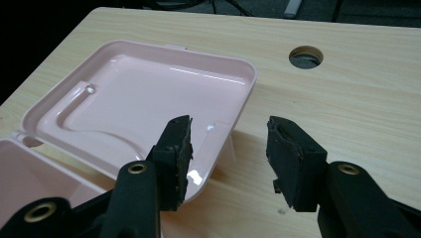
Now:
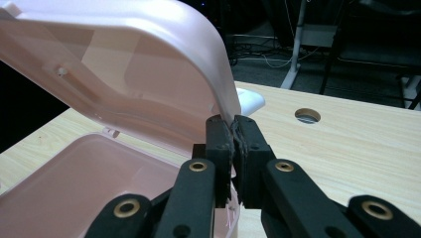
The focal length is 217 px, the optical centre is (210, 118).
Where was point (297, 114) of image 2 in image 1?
[292, 55]
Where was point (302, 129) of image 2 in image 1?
[297, 78]
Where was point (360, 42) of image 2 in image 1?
out of view
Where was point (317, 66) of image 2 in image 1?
out of view
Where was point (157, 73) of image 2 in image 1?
out of view
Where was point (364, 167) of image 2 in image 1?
[374, 127]
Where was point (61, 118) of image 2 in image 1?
[20, 92]
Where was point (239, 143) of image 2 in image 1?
on the gripper
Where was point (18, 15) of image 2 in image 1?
out of view
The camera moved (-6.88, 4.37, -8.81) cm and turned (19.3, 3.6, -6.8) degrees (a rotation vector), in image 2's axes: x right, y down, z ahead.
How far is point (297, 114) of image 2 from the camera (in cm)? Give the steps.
Same point in image 1: (292, 55)
Lens distortion: small
Corrected for the turn = (292, 55) rotated by (-19.3, -3.6, 6.8) degrees = (277, 139)
Parallax in y = 139 − 114 = 25 px
Pixels from centre = 139 − 118 = 21 px
Depth = (focal length × move down − pixels from centre × move ahead) ÷ parallax = (217 × 4.37 − 21 × (-8.81)) ÷ 25 = (948.29 − (-185.01)) ÷ 25 = 1133.3 ÷ 25 = 45.3 cm
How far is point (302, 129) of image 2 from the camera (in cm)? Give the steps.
Same point in image 1: (297, 78)
Lens distortion: small
Corrected for the turn = (297, 78) rotated by (-19.3, -3.6, 6.8) degrees = (281, 161)
Parallax in y = 161 − 129 = 32 px
Pixels from centre = 161 − 118 = 43 px
Depth = (focal length × move down − pixels from centre × move ahead) ÷ parallax = (217 × 4.37 − 43 × (-8.81)) ÷ 32 = (948.29 − (-378.83)) ÷ 32 = 1327.12 ÷ 32 = 41.5 cm
